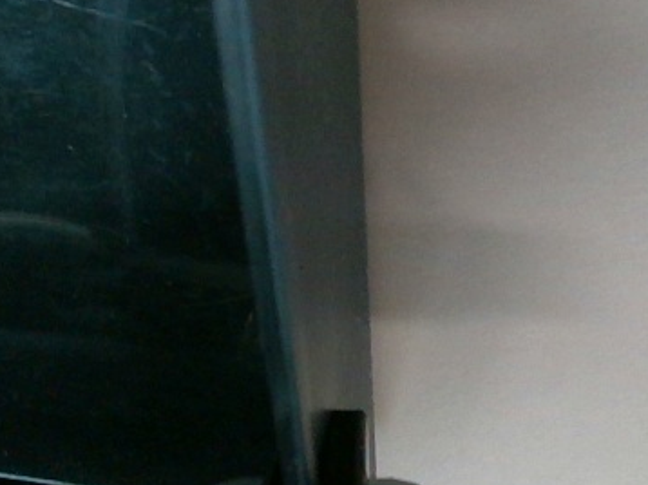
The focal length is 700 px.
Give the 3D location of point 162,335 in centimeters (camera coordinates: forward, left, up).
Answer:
(25.2, 5.6, -3.2)

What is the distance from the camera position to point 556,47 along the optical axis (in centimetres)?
17.4

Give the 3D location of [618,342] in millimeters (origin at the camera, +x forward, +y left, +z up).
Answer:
(213, -91, -31)

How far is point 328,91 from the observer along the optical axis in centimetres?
14.8

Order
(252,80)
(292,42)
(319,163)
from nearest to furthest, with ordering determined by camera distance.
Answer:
(252,80) < (292,42) < (319,163)

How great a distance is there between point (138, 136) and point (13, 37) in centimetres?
4.8

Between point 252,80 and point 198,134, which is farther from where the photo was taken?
point 198,134

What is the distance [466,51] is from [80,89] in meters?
0.119

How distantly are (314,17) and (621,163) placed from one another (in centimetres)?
10.1

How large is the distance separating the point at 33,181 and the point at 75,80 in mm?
41

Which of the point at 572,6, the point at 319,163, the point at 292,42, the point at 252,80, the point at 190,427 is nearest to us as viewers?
the point at 252,80

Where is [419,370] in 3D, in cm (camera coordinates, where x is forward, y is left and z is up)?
(23.8, -3.2, -4.3)

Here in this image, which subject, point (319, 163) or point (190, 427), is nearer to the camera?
point (319, 163)

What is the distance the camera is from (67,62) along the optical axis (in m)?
0.215

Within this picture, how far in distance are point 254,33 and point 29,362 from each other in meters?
0.215

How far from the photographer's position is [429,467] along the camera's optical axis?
0.852 feet

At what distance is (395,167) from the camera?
203 millimetres

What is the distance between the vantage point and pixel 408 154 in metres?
0.200

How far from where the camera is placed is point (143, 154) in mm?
224

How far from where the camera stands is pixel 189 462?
26.5 cm

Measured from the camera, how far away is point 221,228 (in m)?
0.230

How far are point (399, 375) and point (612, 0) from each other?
0.138m

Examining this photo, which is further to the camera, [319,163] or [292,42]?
[319,163]
